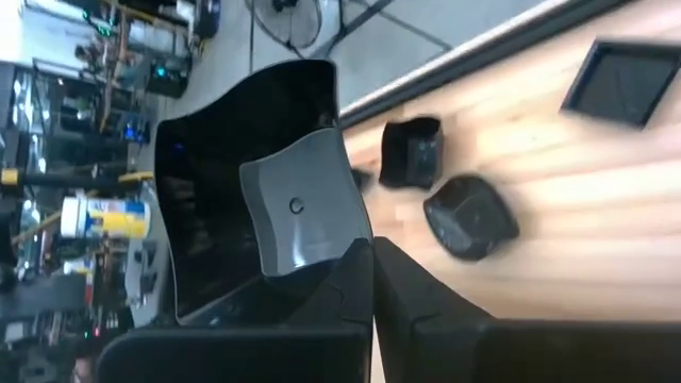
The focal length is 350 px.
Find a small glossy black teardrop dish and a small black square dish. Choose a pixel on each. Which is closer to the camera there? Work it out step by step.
Small glossy black teardrop dish: pixel (469, 216), depth ≈ 36.6 cm
Small black square dish: pixel (628, 70), depth ≈ 26.9 cm
Comparison: 26.9 < 36.6
Closer: small black square dish
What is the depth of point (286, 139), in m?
0.136
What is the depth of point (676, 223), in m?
0.248
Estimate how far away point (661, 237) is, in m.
0.253
